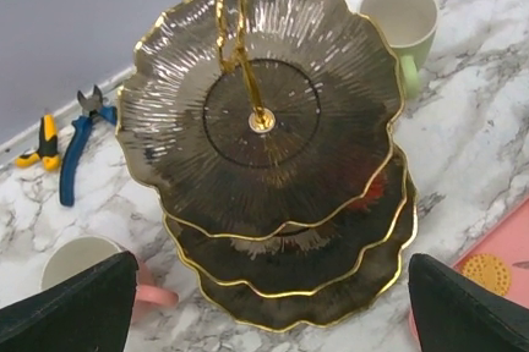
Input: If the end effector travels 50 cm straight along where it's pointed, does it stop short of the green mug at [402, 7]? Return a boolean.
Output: false
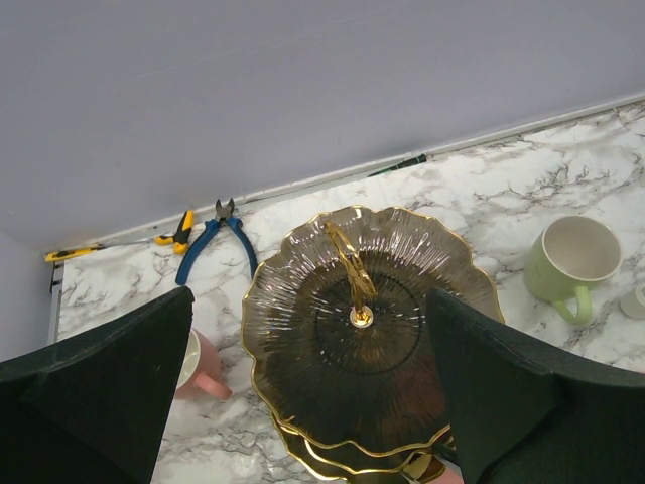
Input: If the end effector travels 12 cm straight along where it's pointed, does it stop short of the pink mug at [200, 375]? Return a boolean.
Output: false
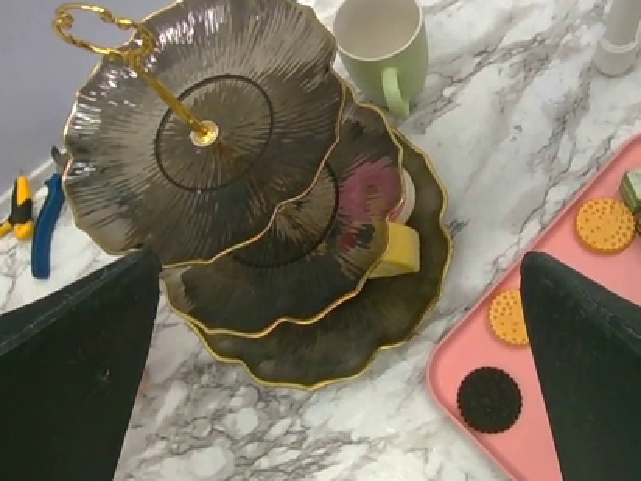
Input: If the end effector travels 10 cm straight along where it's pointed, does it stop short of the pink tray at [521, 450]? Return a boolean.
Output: false
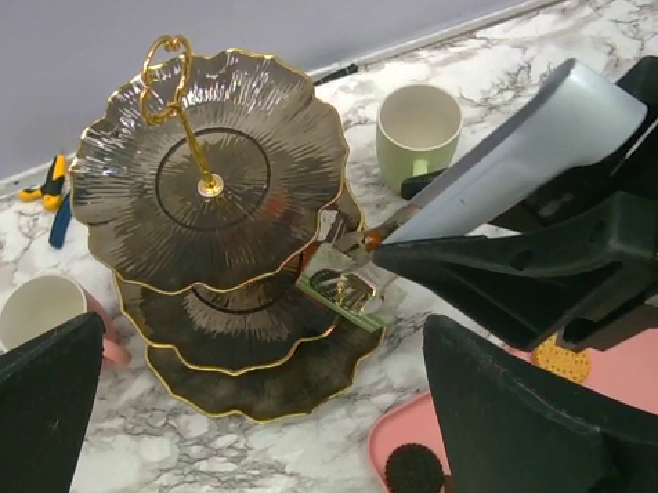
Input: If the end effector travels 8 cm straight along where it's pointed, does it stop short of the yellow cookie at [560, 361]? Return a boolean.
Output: true
